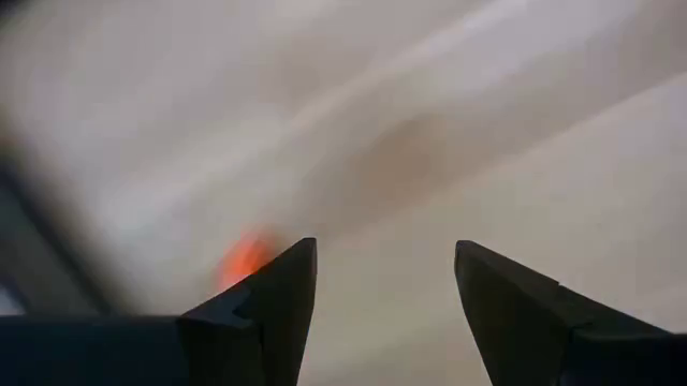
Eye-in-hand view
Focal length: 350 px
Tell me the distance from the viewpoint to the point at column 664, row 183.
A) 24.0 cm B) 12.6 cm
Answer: A)
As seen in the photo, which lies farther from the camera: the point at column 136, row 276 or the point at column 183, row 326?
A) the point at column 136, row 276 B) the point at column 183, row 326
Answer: A)
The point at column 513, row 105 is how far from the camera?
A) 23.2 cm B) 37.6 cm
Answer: A)
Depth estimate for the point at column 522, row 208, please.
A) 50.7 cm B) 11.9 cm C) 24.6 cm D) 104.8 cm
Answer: C)
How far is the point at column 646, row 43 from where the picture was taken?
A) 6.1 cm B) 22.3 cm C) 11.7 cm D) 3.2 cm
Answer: B)
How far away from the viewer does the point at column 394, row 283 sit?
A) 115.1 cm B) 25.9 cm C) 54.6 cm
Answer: B)
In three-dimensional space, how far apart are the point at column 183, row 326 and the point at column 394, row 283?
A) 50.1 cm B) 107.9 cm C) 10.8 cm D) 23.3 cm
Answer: D)
